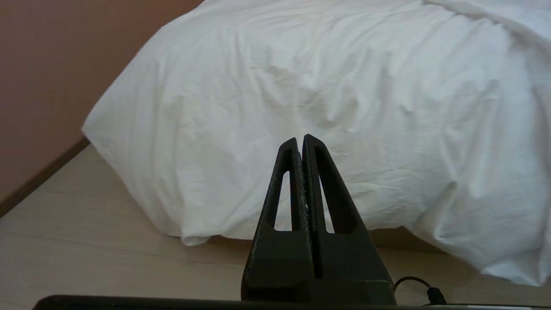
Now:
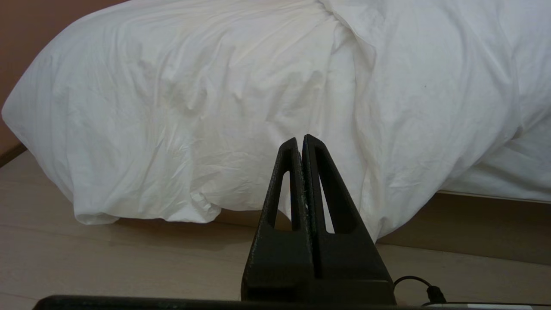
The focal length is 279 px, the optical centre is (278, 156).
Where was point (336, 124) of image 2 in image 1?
[512, 137]
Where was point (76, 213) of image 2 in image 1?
[185, 235]
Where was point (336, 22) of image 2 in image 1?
[500, 25]
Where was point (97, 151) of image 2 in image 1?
[215, 167]
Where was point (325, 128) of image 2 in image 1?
[496, 142]
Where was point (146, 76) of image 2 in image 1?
[280, 84]
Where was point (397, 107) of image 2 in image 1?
out of view
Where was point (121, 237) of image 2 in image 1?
[199, 254]
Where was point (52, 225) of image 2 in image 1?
[119, 242]
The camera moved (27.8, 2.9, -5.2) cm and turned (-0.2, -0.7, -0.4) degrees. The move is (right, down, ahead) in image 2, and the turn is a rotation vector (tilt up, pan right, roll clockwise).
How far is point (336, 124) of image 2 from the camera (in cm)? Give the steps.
Same point in image 1: (512, 137)
Lens distortion: small
With the camera's turn undone = (512, 137) rotated by (0.2, 0.7, 0.4) degrees = (518, 137)
Disparity in x = 518 - 336 = 182 px
Pixels from centre = 518 - 278 = 240 px
Depth = (focal length * move right - pixels from centre * move ahead) / disparity = (279 * 27.8 - 240 * (-5.2)) / 182 = (7756.2 - (-1248)) / 182 = 9004.2 / 182 = 49.5 cm
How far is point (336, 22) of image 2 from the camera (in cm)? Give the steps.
Same point in image 1: (500, 25)
Lens distortion: small
With the camera's turn undone = (500, 25) rotated by (0.2, 0.7, 0.4) degrees = (507, 24)
Disparity in x = 507 - 336 = 171 px
Pixels from centre = 507 - 278 = 229 px
Depth = (focal length * move right - pixels from centre * move ahead) / disparity = (279 * 27.8 - 229 * (-5.2)) / 171 = (7756.2 - (-1190.8)) / 171 = 8947 / 171 = 52.3 cm
